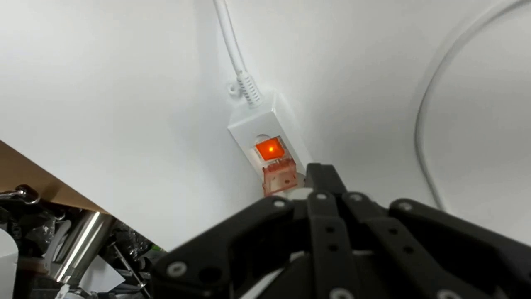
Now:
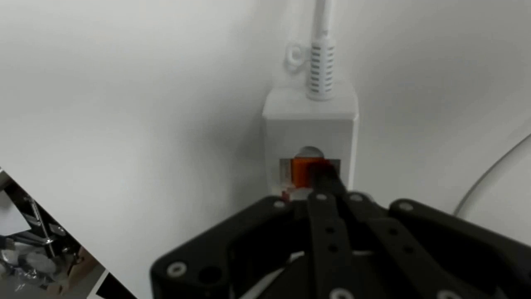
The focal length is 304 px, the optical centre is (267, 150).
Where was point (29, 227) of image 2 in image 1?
[123, 279]
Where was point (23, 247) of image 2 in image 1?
[123, 296]
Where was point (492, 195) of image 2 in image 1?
[437, 134]
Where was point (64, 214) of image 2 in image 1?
[165, 240]
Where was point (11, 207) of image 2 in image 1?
[106, 266]
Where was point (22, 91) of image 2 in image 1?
[126, 165]
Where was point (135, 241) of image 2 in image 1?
hidden
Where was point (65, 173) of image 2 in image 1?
[160, 210]
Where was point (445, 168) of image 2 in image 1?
[398, 127]
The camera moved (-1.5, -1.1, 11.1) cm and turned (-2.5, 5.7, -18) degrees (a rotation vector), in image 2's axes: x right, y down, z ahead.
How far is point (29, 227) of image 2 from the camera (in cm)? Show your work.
Same point in image 1: (123, 279)
Lens distortion: small
Corrected for the turn = (123, 279) rotated by (2.5, -5.7, 18) degrees = (54, 214)
Disparity in x = 54 - 29 = 25 px
Pixels from centre = 54 - 267 = -213 px
Depth = (focal length · move right - pixels from centre · move ahead) / disparity = (304 · (-1.5) - (-213) · 11.1) / 25 = (-456 - (-2364.3)) / 25 = 1908.3 / 25 = 76.3 cm
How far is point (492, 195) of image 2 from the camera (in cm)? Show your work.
Same point in image 1: (437, 134)
Lens distortion: small
Corrected for the turn = (437, 134) rotated by (2.5, -5.7, 18) degrees = (398, 168)
Disparity in x = 398 - 492 = -94 px
Pixels from centre = 398 - 267 = 131 px
Depth = (focal length · move right - pixels from centre · move ahead) / disparity = (304 · (-1.5) - 131 · 11.1) / (-94) = (-456 - 1454.1) / (-94) = -1910.1 / (-94) = 20.3 cm
